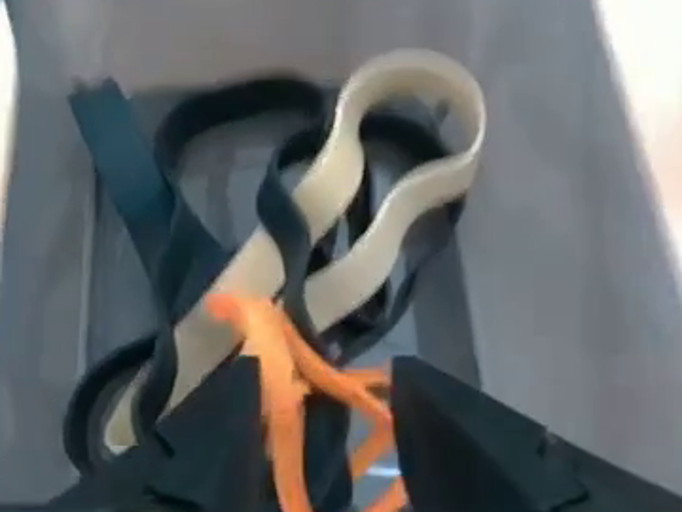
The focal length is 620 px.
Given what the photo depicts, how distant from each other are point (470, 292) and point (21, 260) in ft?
0.478

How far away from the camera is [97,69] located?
0.718 feet

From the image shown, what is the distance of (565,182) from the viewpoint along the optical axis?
0.227 metres

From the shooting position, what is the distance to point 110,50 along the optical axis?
0.731 ft

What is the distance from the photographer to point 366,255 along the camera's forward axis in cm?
17.2

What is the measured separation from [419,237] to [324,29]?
0.329 feet

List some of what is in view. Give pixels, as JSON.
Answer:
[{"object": "orange rubber band", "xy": [287, 431]}, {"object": "tan band", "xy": [347, 162]}]

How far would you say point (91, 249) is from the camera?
19.1 centimetres

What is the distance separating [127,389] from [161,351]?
0.020 meters

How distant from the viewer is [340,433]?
14.6cm

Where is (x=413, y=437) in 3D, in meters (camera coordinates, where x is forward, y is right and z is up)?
(0.094, 0.011, -0.027)

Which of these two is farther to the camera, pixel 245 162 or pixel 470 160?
pixel 245 162

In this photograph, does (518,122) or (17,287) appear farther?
(518,122)

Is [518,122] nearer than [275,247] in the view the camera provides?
No

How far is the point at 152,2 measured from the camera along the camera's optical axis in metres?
0.234

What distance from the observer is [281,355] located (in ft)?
0.428

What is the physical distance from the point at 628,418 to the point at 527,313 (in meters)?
0.042

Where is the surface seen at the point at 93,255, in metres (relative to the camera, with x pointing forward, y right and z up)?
(0.191, -0.080, 0.000)
